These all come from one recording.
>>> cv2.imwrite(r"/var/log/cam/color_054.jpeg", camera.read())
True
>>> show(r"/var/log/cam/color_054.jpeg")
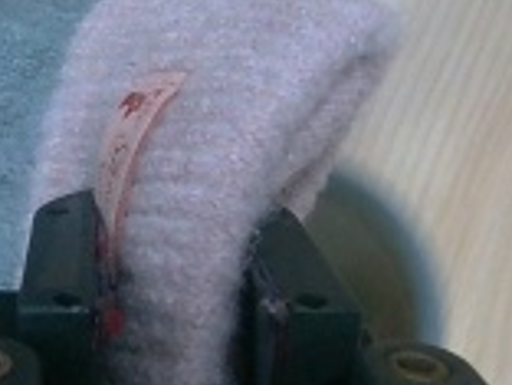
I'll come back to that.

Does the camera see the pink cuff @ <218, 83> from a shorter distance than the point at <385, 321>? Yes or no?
Yes.
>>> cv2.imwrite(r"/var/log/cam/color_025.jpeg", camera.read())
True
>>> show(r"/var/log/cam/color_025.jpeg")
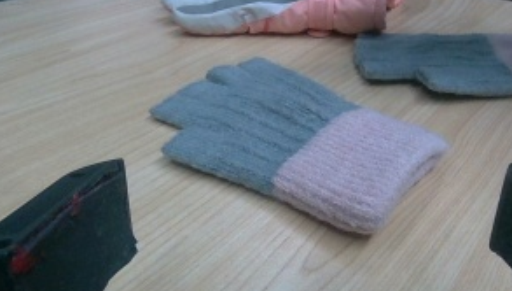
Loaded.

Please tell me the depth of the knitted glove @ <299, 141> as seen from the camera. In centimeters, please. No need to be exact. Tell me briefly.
Close to 19 centimeters.
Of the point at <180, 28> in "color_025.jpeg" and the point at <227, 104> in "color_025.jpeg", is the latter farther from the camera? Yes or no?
No.
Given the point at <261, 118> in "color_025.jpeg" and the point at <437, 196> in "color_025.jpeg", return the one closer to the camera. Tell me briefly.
The point at <437, 196> in "color_025.jpeg" is closest.
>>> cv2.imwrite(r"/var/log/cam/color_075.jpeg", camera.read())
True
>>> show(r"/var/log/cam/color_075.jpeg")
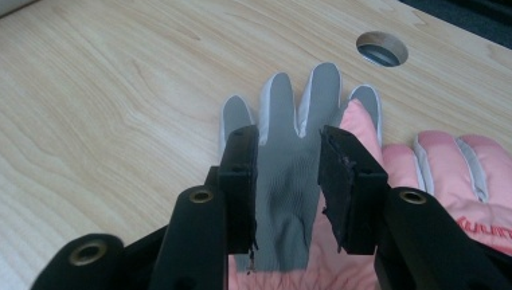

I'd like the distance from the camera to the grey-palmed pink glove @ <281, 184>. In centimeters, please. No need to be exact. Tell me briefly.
I'd estimate 16 centimeters.
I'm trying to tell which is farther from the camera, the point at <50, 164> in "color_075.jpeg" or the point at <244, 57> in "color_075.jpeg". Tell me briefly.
The point at <244, 57> in "color_075.jpeg" is the more distant one.
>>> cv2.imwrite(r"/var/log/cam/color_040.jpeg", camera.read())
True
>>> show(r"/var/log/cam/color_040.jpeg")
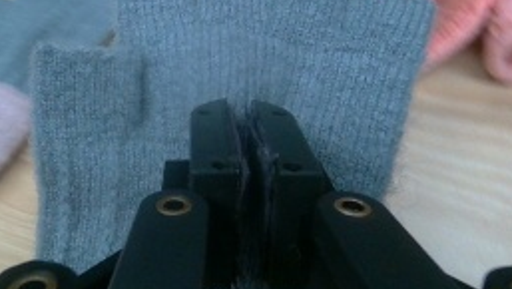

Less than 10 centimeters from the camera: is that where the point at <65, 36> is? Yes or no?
No.
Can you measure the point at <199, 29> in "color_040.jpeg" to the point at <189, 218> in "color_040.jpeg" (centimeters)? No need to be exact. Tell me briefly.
Estimated: 6 centimeters.
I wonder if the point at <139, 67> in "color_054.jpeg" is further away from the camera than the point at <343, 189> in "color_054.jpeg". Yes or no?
No.
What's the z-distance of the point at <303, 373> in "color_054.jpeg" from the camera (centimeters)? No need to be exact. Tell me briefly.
About 8 centimeters from the camera.
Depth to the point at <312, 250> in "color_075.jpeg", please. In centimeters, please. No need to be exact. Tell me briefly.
I'd estimate 14 centimeters.
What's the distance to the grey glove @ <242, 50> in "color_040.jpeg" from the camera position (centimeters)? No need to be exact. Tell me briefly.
Somewhere near 11 centimeters.
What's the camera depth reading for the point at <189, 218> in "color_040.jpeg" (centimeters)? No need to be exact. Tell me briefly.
It's about 7 centimeters away.
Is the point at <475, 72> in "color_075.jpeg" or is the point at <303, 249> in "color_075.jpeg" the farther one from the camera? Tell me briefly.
The point at <475, 72> in "color_075.jpeg" is the farther one.
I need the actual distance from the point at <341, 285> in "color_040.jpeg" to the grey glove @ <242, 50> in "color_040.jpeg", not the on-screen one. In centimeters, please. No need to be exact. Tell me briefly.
Just about 7 centimeters.
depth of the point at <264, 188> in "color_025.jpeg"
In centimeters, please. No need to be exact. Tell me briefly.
Roughly 18 centimeters from the viewpoint.
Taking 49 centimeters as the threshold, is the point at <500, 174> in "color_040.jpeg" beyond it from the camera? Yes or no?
No.
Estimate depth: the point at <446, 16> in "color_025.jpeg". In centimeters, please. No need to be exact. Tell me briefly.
38 centimeters from the camera.
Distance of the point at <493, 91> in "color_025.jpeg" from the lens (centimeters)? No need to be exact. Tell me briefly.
I'd say 24 centimeters.
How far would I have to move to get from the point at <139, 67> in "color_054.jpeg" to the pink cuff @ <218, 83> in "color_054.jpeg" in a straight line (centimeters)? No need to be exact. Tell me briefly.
2 centimeters
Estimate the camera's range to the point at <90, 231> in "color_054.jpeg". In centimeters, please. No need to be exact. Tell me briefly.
The camera is 9 centimeters from the point at <90, 231> in "color_054.jpeg".
